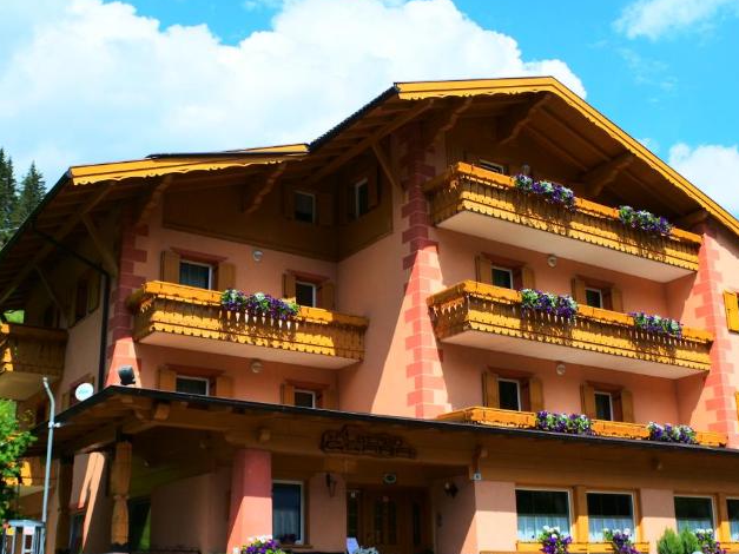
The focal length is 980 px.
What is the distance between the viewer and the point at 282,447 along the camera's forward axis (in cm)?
2007

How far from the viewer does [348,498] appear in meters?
24.0

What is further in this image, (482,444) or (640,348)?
(640,348)

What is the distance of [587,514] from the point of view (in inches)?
983

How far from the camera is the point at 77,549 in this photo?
79.9 ft

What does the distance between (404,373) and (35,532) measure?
971 centimetres

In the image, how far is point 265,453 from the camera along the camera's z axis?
65.0 feet

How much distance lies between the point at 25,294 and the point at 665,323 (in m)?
20.3

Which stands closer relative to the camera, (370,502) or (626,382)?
(370,502)

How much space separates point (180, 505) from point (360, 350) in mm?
6632

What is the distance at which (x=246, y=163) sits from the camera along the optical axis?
2416 cm

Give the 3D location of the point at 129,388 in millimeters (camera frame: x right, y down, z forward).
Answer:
(-4378, 2027, 17682)

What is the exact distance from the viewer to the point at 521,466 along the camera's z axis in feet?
78.4

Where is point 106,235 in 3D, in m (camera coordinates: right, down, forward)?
(-6.77, -1.08, 25.07)

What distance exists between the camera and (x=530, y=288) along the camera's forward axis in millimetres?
28085

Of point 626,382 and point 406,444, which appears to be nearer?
point 406,444

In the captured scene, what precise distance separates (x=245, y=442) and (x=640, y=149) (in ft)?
54.2

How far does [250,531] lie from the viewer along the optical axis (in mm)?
19227

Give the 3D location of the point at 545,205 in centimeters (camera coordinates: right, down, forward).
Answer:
(485, -197, 2705)

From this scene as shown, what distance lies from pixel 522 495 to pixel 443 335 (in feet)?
14.5

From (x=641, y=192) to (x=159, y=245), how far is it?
1599 centimetres
